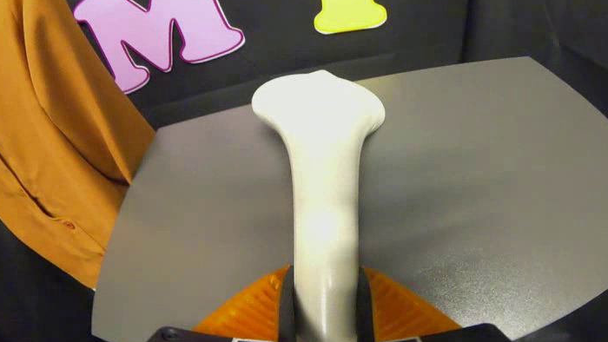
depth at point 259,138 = 11 in.
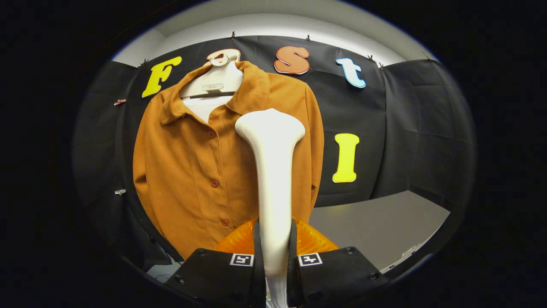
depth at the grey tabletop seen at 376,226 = 10 in.
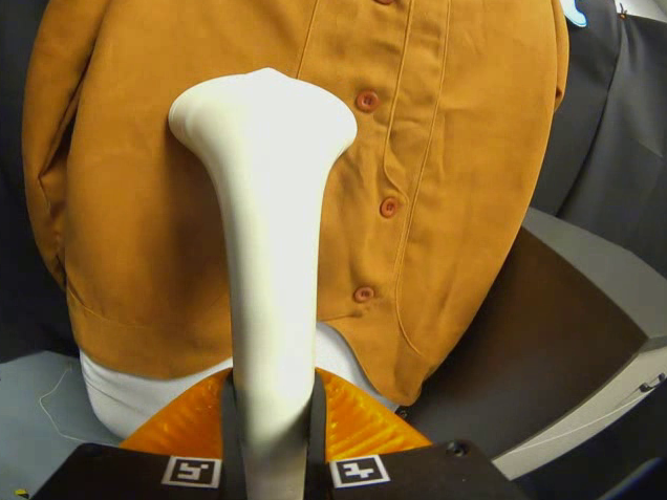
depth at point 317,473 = 3 in.
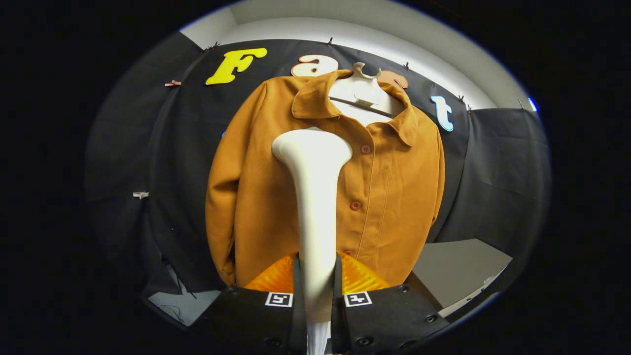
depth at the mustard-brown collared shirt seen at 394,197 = 10 in.
